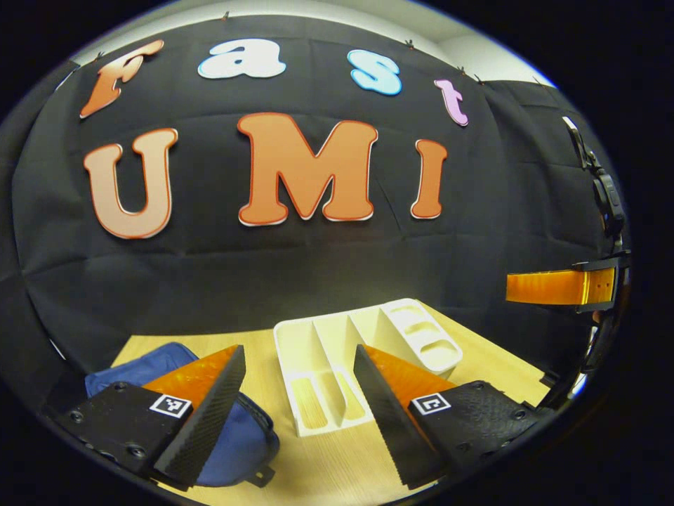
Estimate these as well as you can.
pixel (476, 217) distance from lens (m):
0.711
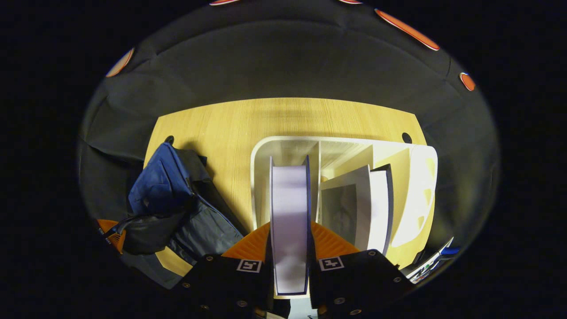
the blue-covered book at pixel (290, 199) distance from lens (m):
0.129
